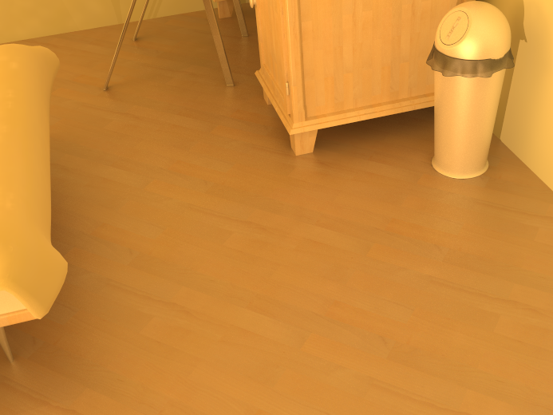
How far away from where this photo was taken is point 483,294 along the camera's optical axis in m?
1.83

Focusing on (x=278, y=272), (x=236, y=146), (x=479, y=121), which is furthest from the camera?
(x=236, y=146)

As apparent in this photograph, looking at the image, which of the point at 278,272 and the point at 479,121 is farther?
the point at 479,121

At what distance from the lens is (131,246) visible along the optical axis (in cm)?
210

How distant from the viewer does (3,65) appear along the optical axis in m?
2.16

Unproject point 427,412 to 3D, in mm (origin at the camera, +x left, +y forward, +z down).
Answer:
(-333, 1547, 452)

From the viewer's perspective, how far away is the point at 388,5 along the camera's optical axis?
2.23 metres

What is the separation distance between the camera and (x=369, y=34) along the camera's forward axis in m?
2.27

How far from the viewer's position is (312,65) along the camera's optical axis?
228cm

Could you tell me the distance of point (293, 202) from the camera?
2.22 meters

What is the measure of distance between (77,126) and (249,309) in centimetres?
124

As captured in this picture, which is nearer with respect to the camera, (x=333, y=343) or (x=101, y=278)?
(x=333, y=343)

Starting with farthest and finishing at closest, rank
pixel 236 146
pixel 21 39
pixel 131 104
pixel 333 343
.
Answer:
pixel 21 39 → pixel 131 104 → pixel 236 146 → pixel 333 343

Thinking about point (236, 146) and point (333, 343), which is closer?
point (333, 343)

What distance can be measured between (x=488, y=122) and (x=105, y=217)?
1.22 meters

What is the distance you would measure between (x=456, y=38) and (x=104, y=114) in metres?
1.41

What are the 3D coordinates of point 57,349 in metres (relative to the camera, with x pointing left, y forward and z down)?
(0.55, 1.79, 0.36)

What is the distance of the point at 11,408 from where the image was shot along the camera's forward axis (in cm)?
165

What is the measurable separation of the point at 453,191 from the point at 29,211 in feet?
4.14

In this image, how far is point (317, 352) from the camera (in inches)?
67.4

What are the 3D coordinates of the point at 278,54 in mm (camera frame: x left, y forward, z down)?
(-6, 2366, -507)

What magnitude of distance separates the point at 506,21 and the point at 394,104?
20.1 inches

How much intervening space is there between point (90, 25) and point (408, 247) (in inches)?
86.6
